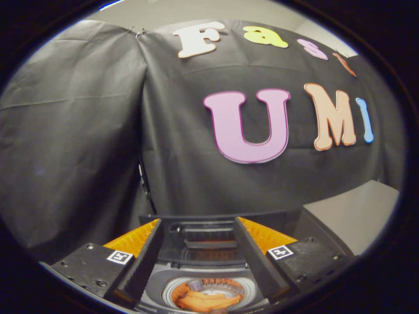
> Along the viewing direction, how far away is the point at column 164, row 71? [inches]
~18.6 inches
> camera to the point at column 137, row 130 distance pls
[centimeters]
~43.6 centimeters
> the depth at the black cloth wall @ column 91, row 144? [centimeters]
~27.6 centimeters
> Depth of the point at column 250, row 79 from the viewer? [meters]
~0.434 meters
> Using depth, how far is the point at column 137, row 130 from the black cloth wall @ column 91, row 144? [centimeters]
~18.4 centimeters
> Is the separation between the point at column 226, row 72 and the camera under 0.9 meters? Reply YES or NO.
YES
